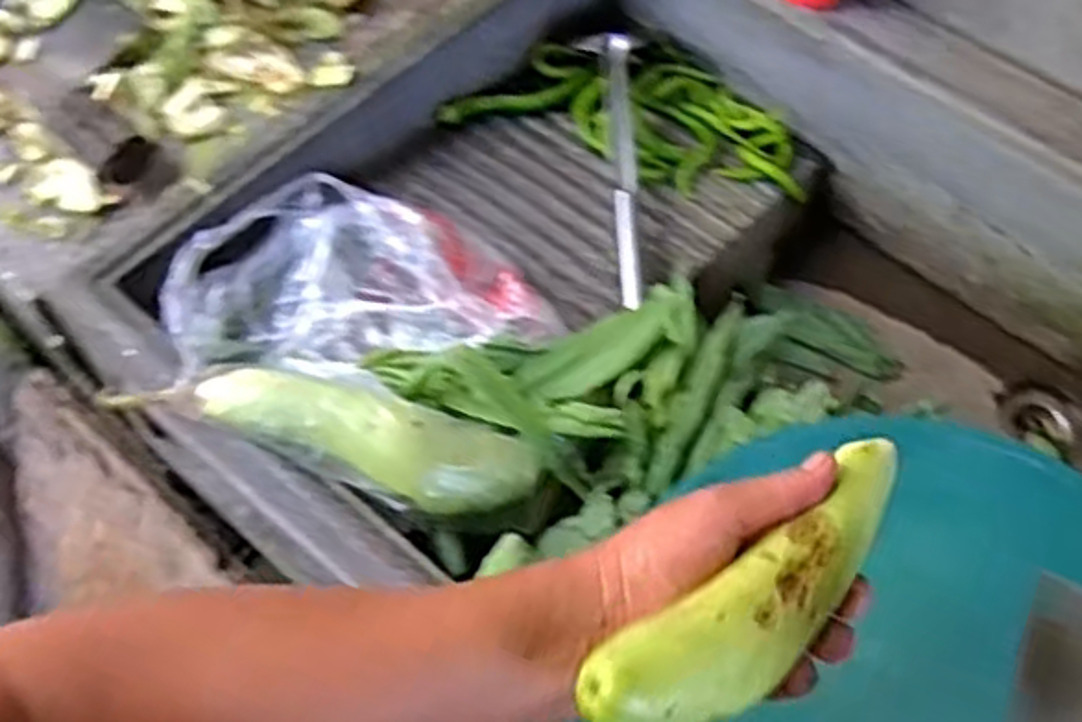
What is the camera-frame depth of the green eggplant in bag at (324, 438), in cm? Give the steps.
Edges: (104, 399), (540, 477)
True size parallel to the image plane ≈ 25.2 cm
Size in pixels = √((540 - 104)² + (477 - 399)²) = 443 px
Focal length ≈ 1080 px
Depth = focal length · true size / size in pixels = 1080 · 25.2 / 443 = 61.4 cm
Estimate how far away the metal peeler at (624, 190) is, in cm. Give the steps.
Edges: (613, 33), (622, 306)
True size parallel to the image plane ≈ 20.4 cm
Size in pixels = √((622 - 613)² + (306 - 33)²) = 273 px
Depth = focal length · true size / size in pixels = 1080 · 20.4 / 273 = 80.7 cm
